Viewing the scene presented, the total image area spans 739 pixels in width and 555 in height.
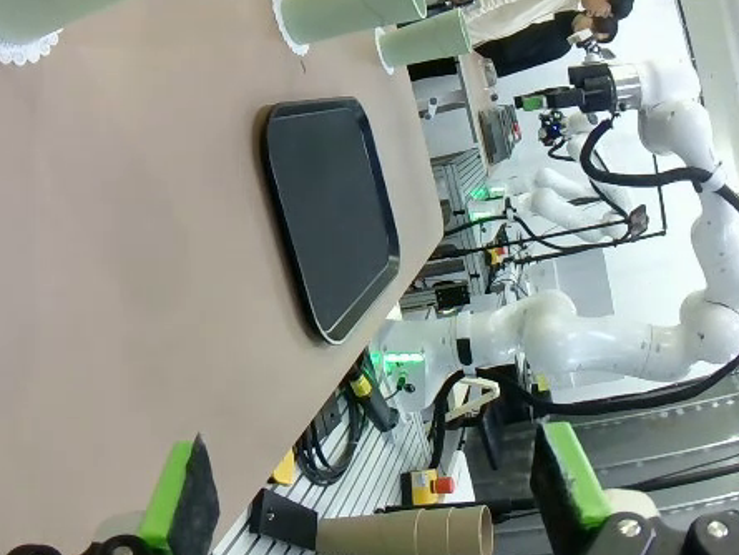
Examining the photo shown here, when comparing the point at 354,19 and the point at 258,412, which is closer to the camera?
the point at 258,412

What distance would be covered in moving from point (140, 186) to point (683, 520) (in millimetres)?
3973

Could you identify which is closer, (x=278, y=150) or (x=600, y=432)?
(x=278, y=150)

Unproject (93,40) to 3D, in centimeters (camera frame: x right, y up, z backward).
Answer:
(-19.0, 15.8, -35.8)

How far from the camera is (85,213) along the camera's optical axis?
1.122ft

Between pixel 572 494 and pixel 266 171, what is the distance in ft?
1.672

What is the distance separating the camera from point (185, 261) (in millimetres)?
435

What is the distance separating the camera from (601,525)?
9.4cm

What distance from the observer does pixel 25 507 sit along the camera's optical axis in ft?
0.868

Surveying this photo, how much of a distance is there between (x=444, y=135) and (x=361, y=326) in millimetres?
2525

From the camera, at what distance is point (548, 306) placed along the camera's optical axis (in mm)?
1080

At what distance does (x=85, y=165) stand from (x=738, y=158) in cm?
452.1

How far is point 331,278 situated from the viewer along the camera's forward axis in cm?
67.3

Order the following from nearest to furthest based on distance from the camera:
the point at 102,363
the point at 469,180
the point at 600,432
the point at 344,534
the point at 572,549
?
the point at 572,549 → the point at 102,363 → the point at 344,534 → the point at 469,180 → the point at 600,432

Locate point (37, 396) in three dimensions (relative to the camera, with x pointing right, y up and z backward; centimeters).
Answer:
(-18.0, -6.7, -28.9)

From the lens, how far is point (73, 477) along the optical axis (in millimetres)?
301

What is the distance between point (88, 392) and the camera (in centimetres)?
32.5

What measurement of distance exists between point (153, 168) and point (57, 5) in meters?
0.164

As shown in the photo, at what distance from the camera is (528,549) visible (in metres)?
3.678

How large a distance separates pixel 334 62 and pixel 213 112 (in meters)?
0.353

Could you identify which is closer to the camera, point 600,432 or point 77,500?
point 77,500

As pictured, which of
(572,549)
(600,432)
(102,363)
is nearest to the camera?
(572,549)

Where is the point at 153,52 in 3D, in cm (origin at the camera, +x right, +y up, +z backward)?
(-16.9, 17.2, -42.3)
